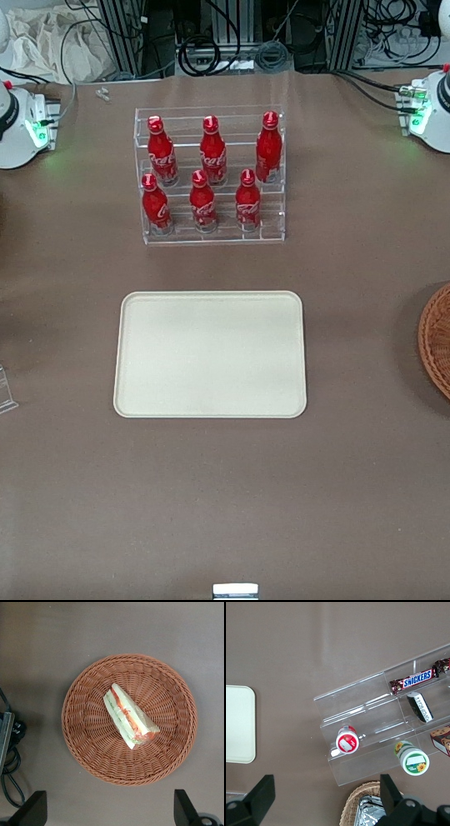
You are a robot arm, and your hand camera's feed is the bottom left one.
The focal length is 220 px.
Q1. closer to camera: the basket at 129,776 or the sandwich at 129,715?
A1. The sandwich.

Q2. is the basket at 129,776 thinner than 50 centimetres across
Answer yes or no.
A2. Yes.

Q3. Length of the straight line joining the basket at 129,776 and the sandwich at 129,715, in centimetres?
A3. 16.5 centimetres.

